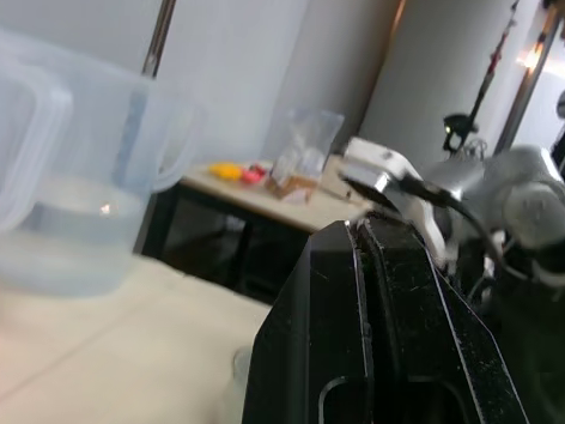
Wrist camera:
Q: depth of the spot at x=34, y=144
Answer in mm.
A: 325mm
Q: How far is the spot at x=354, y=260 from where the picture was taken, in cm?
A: 7.1cm
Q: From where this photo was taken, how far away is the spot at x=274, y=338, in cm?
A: 6.3cm
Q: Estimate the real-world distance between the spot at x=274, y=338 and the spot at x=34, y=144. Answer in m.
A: 0.316m
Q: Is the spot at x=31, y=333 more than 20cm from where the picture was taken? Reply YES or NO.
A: YES
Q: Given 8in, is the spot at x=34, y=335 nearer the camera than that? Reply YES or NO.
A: NO
